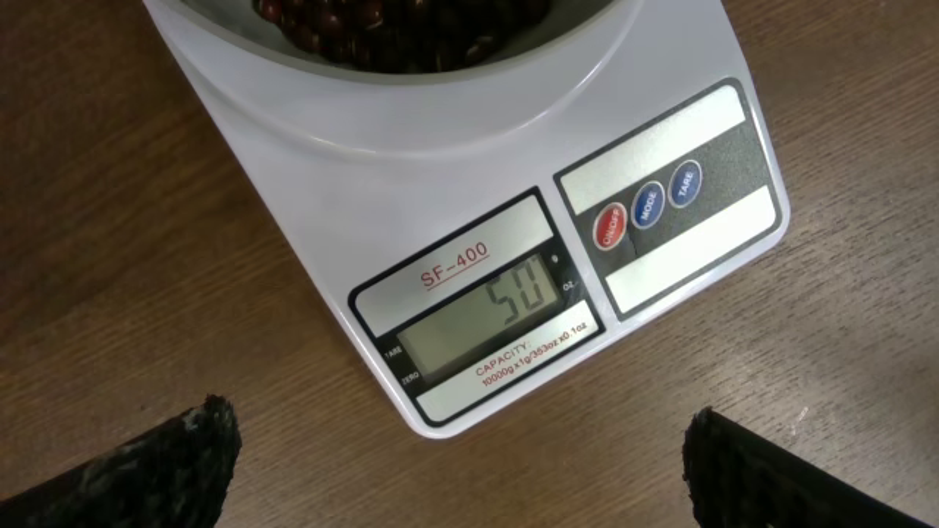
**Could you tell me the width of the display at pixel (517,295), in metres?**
0.017 metres

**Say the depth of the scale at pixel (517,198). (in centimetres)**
14.7 centimetres

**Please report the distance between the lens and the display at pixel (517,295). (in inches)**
6.1 inches

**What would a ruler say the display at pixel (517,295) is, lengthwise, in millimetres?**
51 millimetres

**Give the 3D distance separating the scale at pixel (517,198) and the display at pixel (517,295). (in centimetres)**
3.1 centimetres

